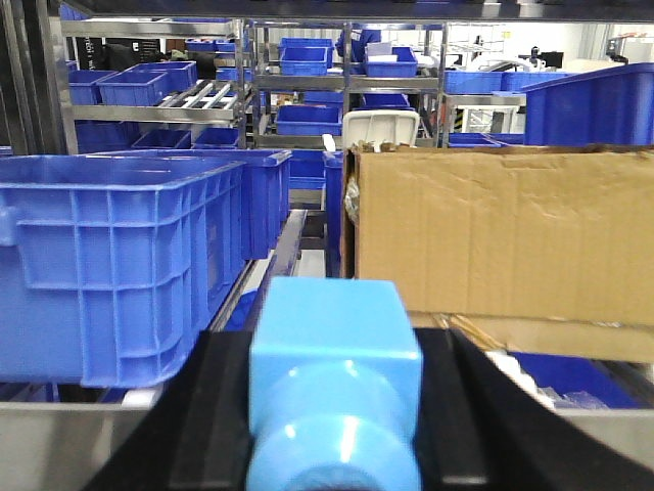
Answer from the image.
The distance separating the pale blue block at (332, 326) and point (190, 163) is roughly 74.9 cm.
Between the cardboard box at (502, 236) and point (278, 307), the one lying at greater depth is the cardboard box at (502, 236).
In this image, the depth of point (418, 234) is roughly 49.6 cm.
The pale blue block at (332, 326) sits 9.8 cm from the camera.
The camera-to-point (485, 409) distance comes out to 8.5 cm.
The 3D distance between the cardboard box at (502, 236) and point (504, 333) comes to 9.8 cm.
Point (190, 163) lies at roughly 80.4 cm from the camera.
